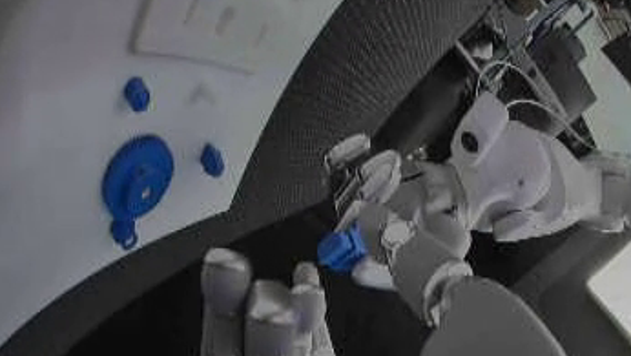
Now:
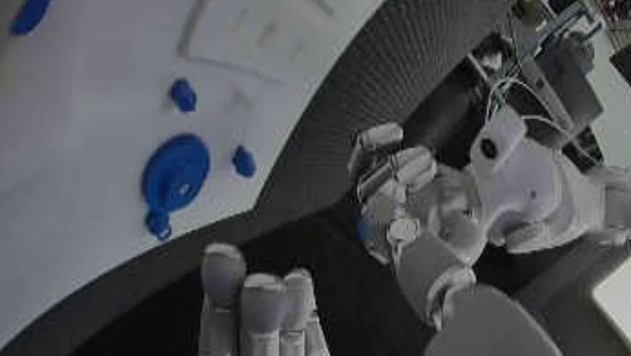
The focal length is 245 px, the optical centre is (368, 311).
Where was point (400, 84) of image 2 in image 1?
[383, 73]
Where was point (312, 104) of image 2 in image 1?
[286, 96]
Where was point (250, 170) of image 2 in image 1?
[219, 169]
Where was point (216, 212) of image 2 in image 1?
[186, 216]
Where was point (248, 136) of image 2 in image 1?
[215, 132]
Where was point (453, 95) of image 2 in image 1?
[442, 87]
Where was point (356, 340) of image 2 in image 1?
[349, 339]
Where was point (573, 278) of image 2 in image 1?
[569, 268]
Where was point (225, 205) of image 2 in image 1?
[195, 207]
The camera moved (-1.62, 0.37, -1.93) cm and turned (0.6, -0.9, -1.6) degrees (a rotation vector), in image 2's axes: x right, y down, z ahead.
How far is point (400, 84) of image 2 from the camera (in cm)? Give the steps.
In image 1: (383, 73)
Lens distortion: too large to triangulate
Depth by eye ≈ 37.0 cm
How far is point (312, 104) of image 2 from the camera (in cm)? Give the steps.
In image 1: (286, 96)
Lens distortion: too large to triangulate
Depth by eye ≈ 24.7 cm
